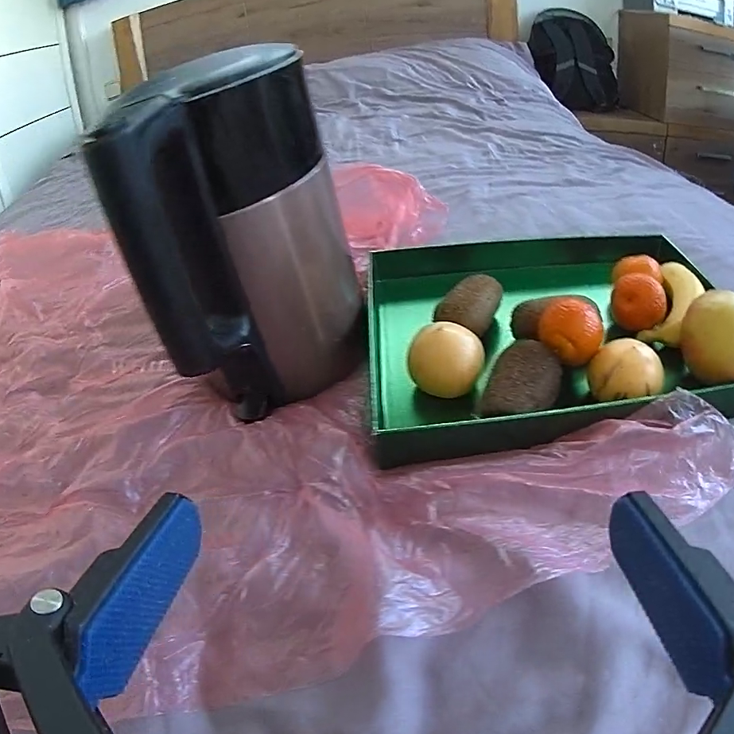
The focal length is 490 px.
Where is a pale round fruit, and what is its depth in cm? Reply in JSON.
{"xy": [448, 357], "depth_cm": 31.2}
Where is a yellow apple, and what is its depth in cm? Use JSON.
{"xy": [721, 332], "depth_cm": 28.3}
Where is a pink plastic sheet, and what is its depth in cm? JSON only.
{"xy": [36, 422], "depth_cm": 32.4}
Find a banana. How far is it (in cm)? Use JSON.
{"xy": [681, 285], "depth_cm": 36.4}
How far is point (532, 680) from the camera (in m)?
0.17
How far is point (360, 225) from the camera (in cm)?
49.5
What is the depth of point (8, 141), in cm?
113.0
